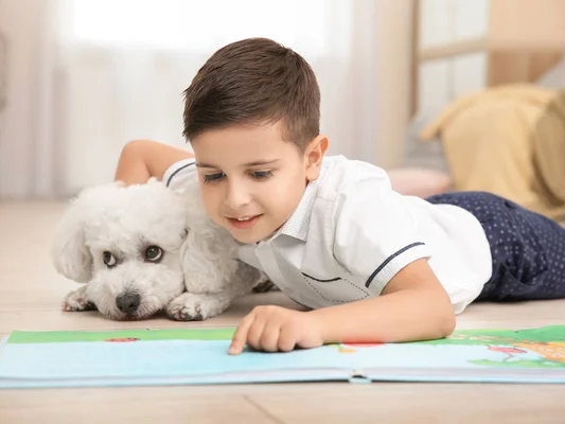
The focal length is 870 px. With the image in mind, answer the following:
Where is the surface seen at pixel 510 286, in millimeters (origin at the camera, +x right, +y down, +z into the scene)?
(412, 135, 1570)

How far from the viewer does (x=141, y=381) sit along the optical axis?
0.90 meters

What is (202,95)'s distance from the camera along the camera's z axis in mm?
1175

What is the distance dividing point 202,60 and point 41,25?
872 mm

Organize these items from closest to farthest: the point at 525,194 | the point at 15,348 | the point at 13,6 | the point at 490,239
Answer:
the point at 15,348
the point at 490,239
the point at 525,194
the point at 13,6

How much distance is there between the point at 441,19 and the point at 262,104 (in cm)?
417

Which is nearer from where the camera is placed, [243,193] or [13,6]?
[243,193]

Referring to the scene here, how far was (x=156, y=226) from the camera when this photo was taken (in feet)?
4.20

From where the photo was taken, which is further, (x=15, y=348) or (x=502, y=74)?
(x=502, y=74)

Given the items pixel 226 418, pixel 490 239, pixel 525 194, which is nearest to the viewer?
pixel 226 418

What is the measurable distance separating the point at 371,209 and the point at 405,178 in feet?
7.46

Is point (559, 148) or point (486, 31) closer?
point (559, 148)

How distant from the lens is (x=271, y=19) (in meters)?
4.86

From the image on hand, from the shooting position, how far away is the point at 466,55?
16.0 feet

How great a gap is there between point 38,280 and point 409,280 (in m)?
0.94

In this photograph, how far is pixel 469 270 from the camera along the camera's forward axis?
147 centimetres

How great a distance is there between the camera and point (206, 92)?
3.85 feet

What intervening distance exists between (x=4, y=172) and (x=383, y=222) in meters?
3.83

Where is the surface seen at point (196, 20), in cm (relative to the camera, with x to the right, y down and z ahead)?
(-47, -105, 475)

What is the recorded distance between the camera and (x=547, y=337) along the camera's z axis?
1.16 metres

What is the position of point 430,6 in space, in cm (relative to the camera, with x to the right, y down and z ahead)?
(88, -122, 516)

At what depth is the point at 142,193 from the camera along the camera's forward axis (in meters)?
1.32

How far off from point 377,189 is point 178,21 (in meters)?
3.71
